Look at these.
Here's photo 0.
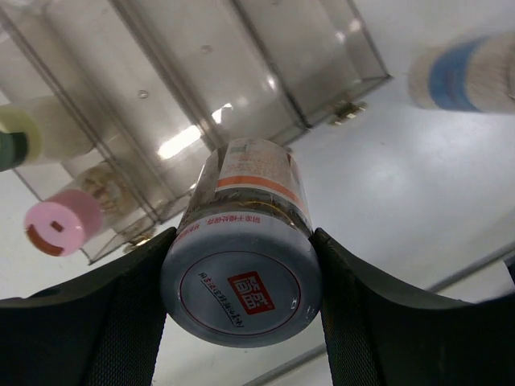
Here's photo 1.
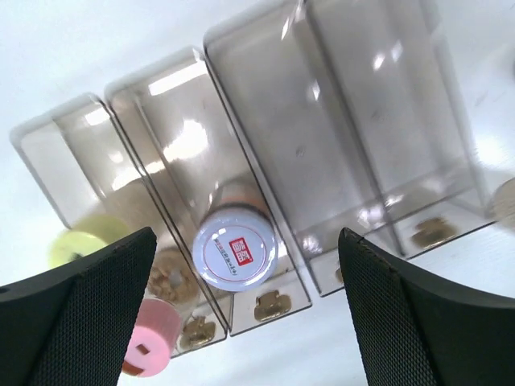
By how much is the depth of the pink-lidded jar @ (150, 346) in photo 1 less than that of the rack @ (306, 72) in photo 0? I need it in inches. 3.3
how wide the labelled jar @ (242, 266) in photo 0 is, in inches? 2.2
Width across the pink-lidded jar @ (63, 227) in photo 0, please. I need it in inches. 1.8
